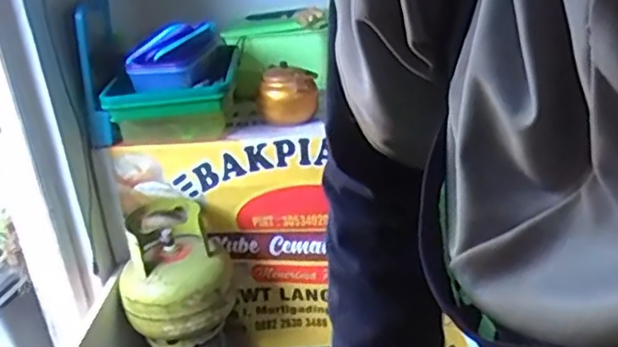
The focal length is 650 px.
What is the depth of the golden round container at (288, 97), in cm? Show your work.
Edge pixels: (284, 61), (284, 126)
Real size: about 14.5 cm
Apparent size = 126 - 61 = 65 px
Distance from the camera = focal length * real size / apparent size = 650 * 14.5 / 65 = 145.0 cm
